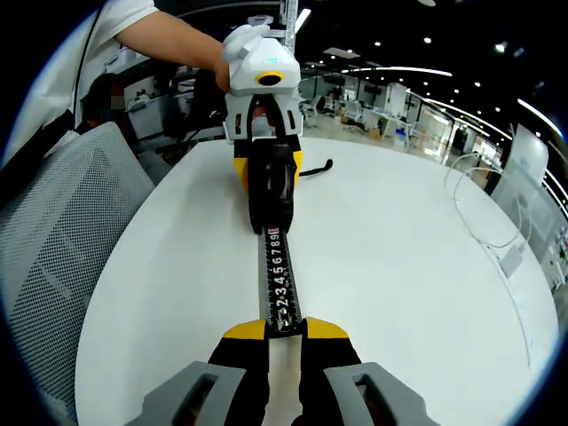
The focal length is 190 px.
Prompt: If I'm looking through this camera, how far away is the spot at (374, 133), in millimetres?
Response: Close to 3414 mm.

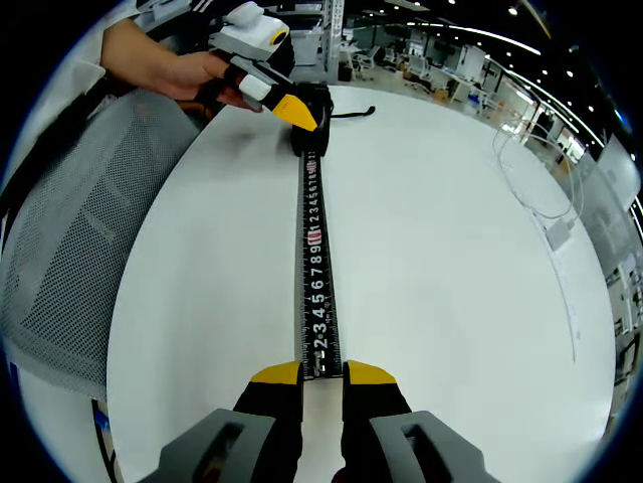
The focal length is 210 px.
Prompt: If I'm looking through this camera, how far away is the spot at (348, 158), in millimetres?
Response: Close to 244 mm.

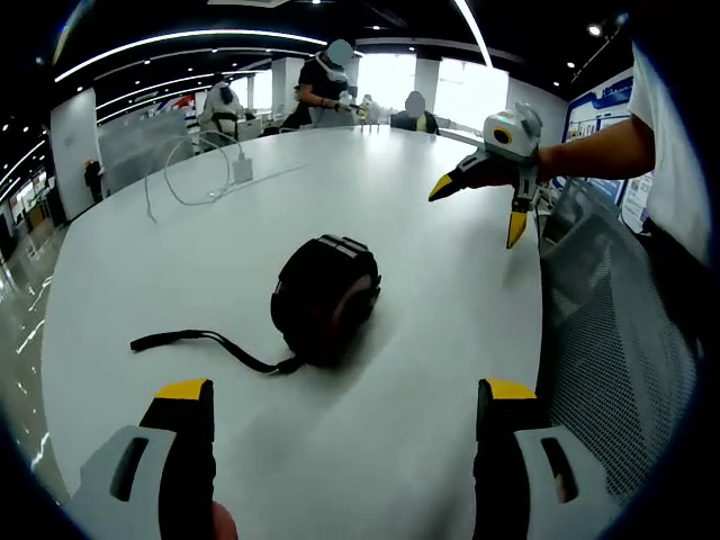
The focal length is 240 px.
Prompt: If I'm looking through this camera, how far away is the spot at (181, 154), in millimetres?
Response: Close to 786 mm.

